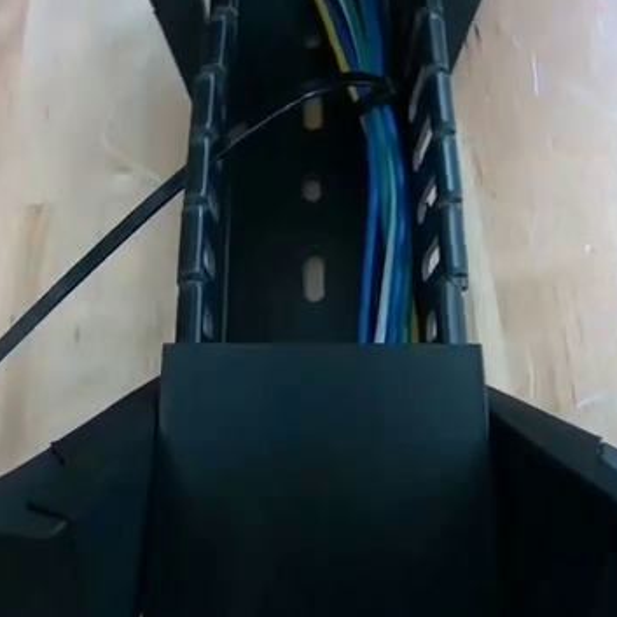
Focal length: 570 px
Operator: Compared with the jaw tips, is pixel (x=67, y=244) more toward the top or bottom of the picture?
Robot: top
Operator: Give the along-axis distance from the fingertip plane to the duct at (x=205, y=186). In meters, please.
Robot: 0.010
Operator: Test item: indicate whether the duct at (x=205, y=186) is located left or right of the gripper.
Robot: left
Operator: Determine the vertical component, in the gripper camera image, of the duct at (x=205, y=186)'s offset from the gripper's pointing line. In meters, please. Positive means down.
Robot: -0.040
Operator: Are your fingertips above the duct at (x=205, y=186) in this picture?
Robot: no
